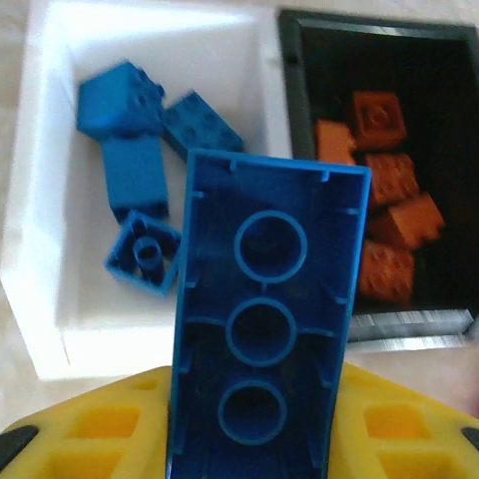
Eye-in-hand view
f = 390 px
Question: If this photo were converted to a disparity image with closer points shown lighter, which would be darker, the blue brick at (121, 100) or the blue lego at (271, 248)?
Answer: the blue brick

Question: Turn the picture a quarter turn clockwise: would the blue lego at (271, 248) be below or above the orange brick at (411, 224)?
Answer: above

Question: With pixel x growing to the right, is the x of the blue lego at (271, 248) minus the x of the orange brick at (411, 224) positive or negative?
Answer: negative

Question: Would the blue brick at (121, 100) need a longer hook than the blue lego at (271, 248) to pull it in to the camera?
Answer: yes

